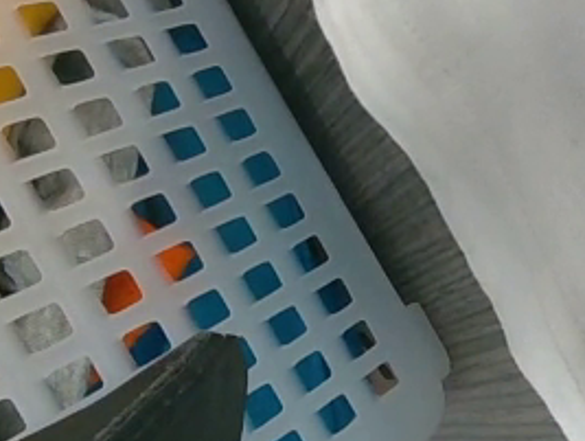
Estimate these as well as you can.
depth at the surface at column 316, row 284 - 183 millimetres
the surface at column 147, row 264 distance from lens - 165 millimetres
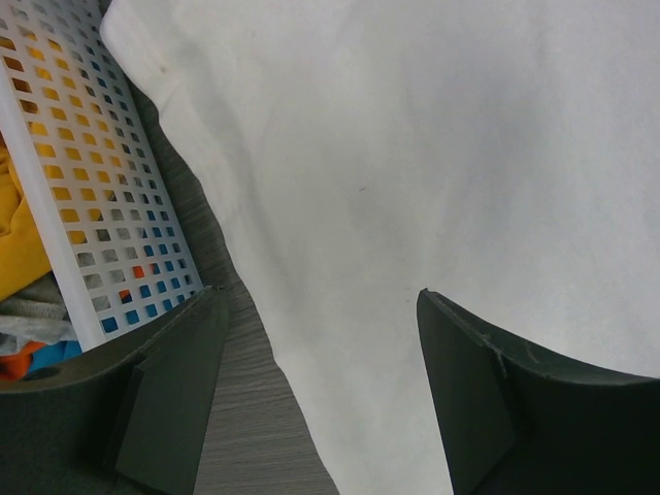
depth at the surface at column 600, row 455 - 56 millimetres
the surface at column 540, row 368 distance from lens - 77 millimetres
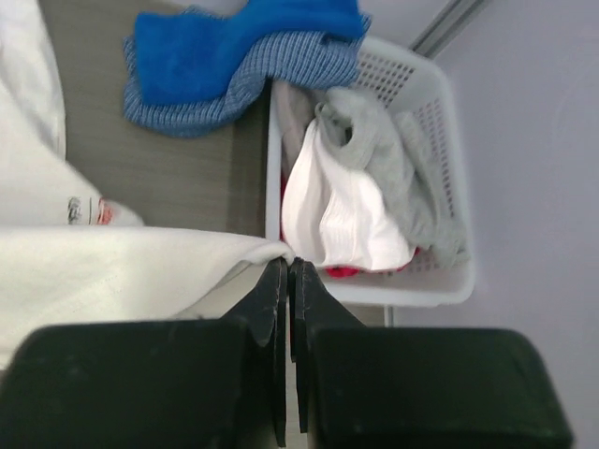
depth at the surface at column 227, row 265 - 153 millimetres
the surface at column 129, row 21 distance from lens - 488 millimetres
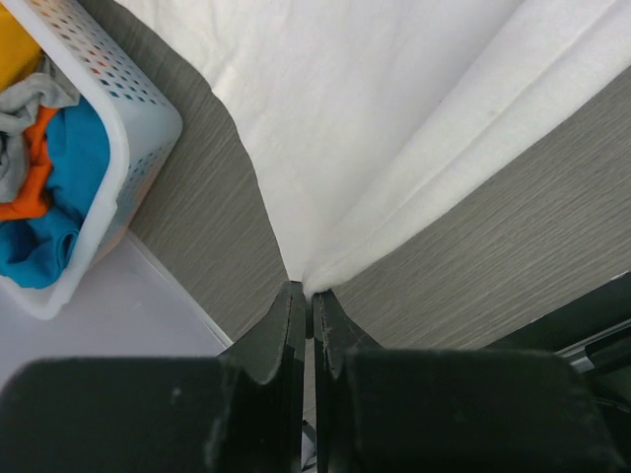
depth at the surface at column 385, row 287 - 317 millimetres
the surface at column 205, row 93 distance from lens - 322 millimetres
